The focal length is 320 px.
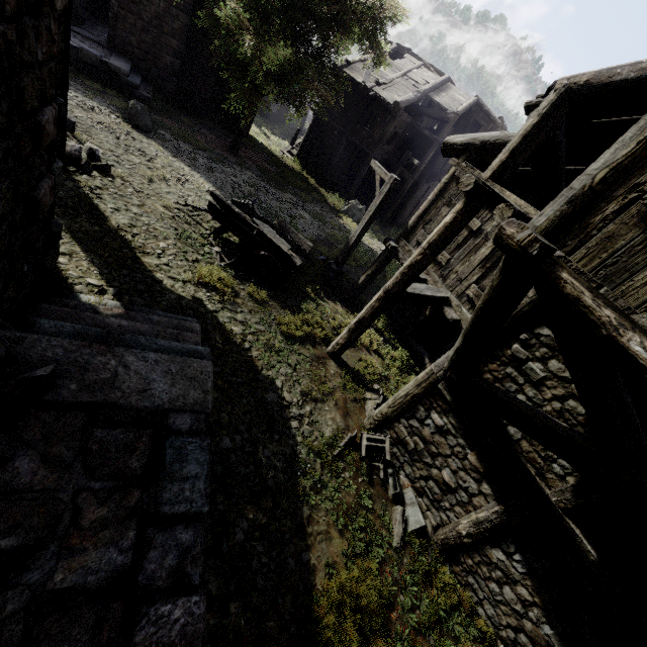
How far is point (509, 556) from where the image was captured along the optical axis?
536 cm

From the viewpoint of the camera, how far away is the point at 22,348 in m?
3.47

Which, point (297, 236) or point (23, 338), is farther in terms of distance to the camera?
point (297, 236)

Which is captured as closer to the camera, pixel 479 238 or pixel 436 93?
pixel 479 238

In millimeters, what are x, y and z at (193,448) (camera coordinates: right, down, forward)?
(-1460, 1403, 3635)

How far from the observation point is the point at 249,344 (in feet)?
24.3

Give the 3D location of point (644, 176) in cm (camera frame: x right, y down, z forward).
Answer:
(277, -127, 279)

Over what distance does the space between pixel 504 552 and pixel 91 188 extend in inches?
472

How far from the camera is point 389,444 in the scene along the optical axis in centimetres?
720

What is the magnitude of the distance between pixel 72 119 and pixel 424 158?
19970mm

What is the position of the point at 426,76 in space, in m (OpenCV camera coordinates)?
(6.87, -16.55, 21.66)

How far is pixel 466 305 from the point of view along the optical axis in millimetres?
8703

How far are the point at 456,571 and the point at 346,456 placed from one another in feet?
9.26

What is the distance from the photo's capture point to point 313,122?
22531 mm

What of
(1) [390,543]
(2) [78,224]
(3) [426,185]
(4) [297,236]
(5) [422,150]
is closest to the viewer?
(1) [390,543]

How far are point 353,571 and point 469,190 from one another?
6577 millimetres

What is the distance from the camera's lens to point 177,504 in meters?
3.18

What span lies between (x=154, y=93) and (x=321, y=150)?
1059 centimetres

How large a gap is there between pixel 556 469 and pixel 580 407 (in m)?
1.03

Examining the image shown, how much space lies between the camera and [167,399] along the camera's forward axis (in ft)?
12.8

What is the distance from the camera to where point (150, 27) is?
1650 cm

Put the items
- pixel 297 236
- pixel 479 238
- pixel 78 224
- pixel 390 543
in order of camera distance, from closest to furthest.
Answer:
1. pixel 390 543
2. pixel 78 224
3. pixel 479 238
4. pixel 297 236

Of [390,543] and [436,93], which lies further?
[436,93]
